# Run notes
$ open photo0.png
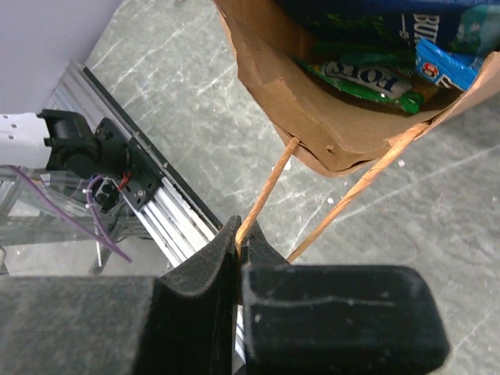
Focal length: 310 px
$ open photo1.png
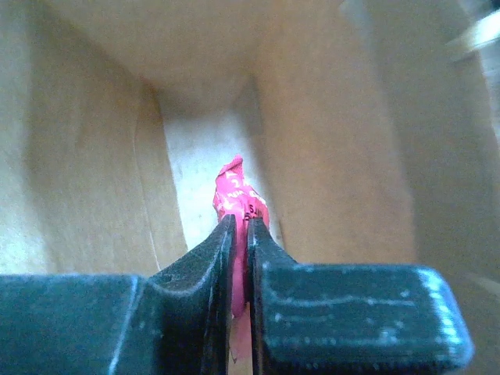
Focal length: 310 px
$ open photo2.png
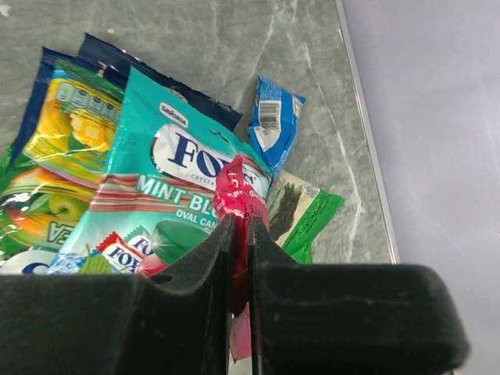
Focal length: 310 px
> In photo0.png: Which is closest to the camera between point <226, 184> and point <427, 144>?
Point <427, 144>.
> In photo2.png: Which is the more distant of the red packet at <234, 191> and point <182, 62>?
Point <182, 62>.
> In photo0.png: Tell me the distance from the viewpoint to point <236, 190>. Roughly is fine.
46 cm.
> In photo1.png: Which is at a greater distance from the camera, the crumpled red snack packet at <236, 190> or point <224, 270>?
The crumpled red snack packet at <236, 190>.
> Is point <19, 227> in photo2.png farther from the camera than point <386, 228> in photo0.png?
No.
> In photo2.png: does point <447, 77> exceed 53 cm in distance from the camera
No.
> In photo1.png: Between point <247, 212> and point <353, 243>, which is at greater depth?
Point <353, 243>.
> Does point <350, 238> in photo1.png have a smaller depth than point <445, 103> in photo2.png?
Yes.
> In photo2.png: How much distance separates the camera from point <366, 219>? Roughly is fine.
37 cm.
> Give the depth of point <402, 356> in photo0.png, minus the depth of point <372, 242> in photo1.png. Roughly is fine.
-17 cm.
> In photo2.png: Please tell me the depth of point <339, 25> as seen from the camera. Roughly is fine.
38 cm.
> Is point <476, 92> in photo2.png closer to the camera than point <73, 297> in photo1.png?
No.
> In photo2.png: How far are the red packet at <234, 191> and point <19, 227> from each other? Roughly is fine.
12 cm.
